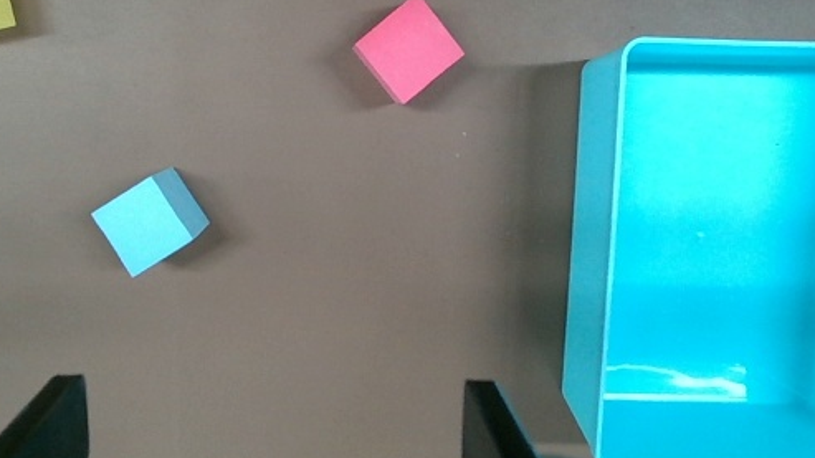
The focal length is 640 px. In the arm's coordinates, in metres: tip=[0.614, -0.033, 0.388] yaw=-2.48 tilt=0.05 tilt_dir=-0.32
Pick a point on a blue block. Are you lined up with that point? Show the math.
Blue block: pixel (147, 224)
Where the gripper would land: (319, 197)
Offset right in the picture: about -0.132 m
Offset up in the picture: about -0.011 m
Picture right, in the arm's axes = (cos(yaw), sin(yaw)) = (cos(-2.48), sin(-2.48)) = (-0.789, -0.614)
Picture up, in the arm's axes = (-sin(yaw), cos(yaw)) = (0.614, -0.789)
Move = offset right * picture right + offset up * picture up = -0.132 * (-0.789, -0.614) + (-0.011) * (0.614, -0.789) = (0.097, 0.090) m
New position = tip + move = (0.614, -0.033) + (0.097, 0.090) = (0.711, 0.057) m
Distance to move = sqrt(0.097^2 + 0.090^2) = 0.132 m
Lined up (within 0.02 m)? 0.132 >= 0.02, so no
